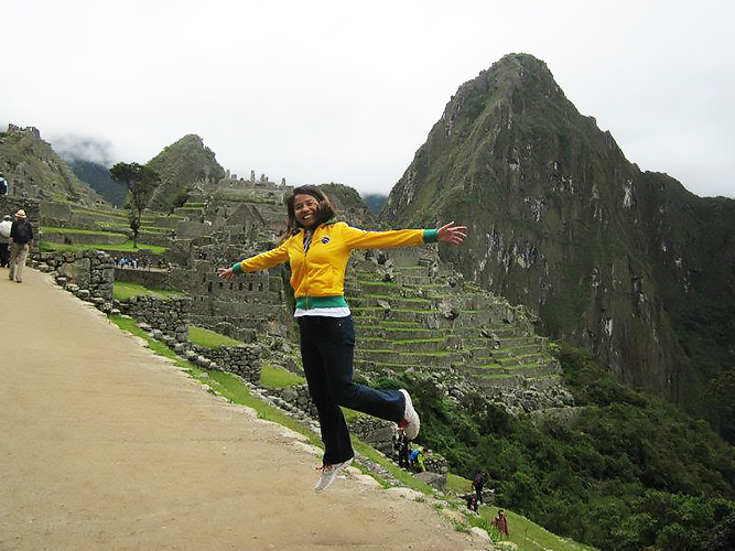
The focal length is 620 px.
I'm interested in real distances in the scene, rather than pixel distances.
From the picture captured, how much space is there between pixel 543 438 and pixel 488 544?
3366cm

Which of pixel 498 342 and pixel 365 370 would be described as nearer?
pixel 365 370

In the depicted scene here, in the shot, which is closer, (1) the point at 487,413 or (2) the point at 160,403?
(2) the point at 160,403

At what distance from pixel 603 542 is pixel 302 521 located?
73.5 ft

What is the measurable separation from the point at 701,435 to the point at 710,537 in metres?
43.3

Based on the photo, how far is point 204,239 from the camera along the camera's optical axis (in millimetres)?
33932

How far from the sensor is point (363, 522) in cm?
474

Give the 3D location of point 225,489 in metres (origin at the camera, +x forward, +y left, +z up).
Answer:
(5.05, 1.14, -1.72)

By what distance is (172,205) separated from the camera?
56.7 meters

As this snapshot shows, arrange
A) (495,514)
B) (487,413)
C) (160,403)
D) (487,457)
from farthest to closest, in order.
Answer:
(487,413) → (487,457) → (495,514) → (160,403)

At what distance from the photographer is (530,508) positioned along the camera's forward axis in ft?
80.0

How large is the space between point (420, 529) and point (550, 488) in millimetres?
26771

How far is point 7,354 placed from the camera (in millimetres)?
8515

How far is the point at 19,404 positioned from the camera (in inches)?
256

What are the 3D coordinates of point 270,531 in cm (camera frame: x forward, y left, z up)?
(435, 67, -177)

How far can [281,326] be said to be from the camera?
30.2 m

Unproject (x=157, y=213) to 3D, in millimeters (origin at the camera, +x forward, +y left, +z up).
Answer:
(50013, 16636, 4922)

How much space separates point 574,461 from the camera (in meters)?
36.0

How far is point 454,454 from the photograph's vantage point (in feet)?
81.9

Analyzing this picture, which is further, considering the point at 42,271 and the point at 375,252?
the point at 375,252

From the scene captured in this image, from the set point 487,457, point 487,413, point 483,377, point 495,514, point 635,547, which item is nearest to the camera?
point 495,514

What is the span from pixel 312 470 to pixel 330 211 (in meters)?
2.47

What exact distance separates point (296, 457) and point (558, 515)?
855 inches
